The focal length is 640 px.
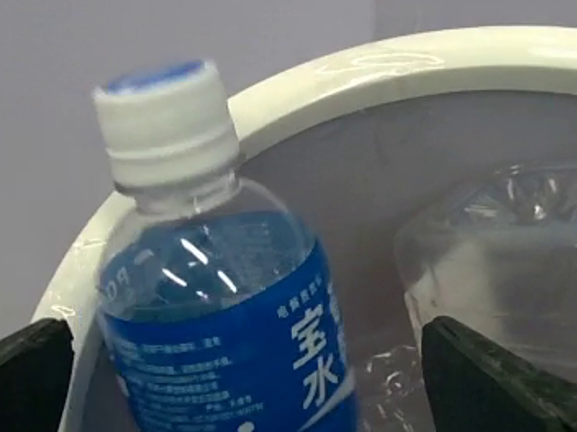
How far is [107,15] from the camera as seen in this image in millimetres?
354

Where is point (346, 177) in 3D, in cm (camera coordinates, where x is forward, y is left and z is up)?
(23.7, -2.1, 1.4)

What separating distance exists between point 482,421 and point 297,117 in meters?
0.132

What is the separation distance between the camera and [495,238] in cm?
22.8

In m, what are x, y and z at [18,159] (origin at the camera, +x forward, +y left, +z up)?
(0.353, 0.150, 0.031)

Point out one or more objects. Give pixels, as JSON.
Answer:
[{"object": "blue-label bottle", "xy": [225, 351]}, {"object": "larger clear bottle", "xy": [545, 269]}]

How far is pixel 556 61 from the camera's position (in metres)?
0.219

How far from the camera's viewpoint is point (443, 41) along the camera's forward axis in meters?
0.228

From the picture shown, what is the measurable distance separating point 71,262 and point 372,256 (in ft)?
0.402

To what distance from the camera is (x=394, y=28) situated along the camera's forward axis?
0.512 metres

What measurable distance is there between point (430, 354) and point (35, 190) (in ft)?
0.958

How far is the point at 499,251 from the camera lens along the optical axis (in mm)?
226

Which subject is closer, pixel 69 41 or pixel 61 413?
pixel 61 413

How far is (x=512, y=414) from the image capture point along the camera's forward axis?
0.313 ft

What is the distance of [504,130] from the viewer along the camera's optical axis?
0.230 metres

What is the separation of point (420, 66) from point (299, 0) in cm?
25.7

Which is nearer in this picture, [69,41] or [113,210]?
[113,210]

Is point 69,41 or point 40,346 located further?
point 69,41
